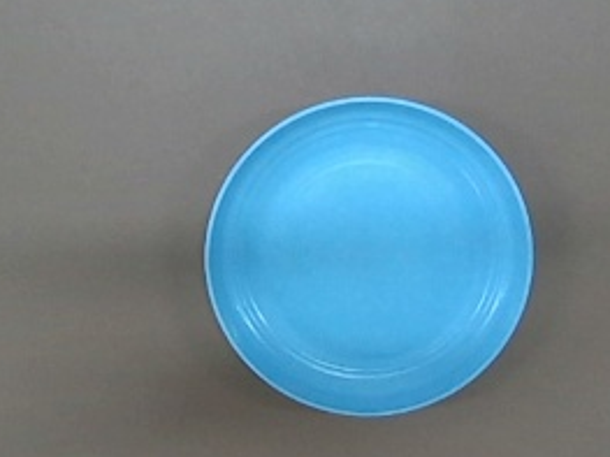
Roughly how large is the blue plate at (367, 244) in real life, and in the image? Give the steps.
Physical size ≈ 19.7 cm
Edges: (205, 256), (532, 256)
Apparent size = 532 - 205 = 327 px
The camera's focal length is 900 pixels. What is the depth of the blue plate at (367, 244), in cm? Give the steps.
Distance from the camera = focal length * physical size / apparent size = 900 * 19.7 / 327 = 54.2 cm
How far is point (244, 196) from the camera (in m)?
0.546
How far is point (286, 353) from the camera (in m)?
0.568
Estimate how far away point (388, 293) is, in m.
0.566
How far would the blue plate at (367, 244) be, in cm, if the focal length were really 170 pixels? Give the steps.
Distance from the camera = focal length * physical size / apparent size = 170 * 19.7 / 327 = 10.2 cm
